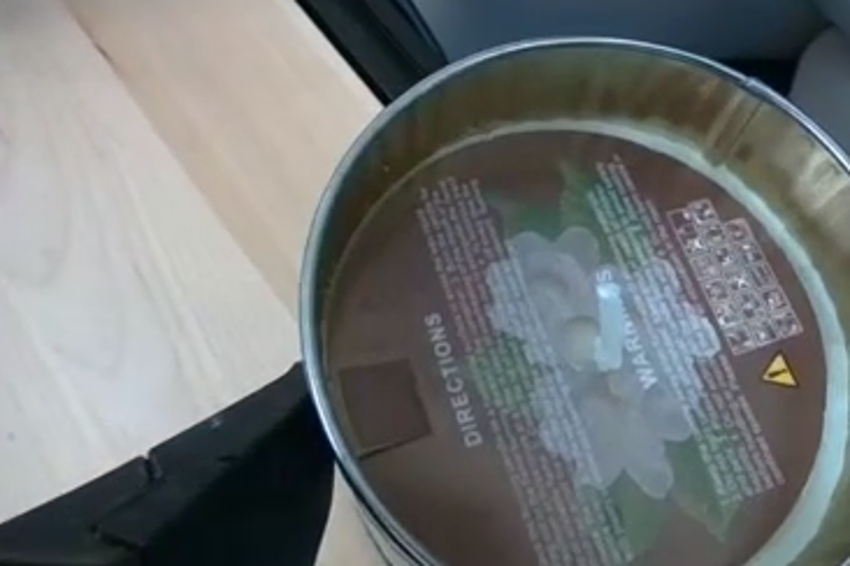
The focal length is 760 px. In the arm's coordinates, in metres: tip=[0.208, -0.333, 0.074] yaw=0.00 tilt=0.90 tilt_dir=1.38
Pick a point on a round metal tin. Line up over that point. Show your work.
Round metal tin: pixel (616, 342)
Where the gripper would land: (595, 412)
Gap right in the picture ≈ -0.001 m
Gap up in the picture ≈ 0.005 m
Picture right, in the arm's axes = (cos(yaw), sin(yaw)) = (cos(0.00), sin(0.00)) = (1.000, 0.000)
Picture up, in the arm's axes = (-sin(yaw), cos(yaw)) = (0.000, 1.000)
Move = gap right · picture right + gap up · picture up = -0.001 · (1.000, 0.000) + 0.005 · (0.000, 1.000) = (-0.001, 0.005) m
Target = tip + move = (0.208, -0.333) + (-0.001, 0.005) = (0.207, -0.328) m
Distance to move = √((-0.001)² + 0.005²) = 0.005 m
Lined up before moving (within 0.02 m)? 0.005 < 0.02, so yes
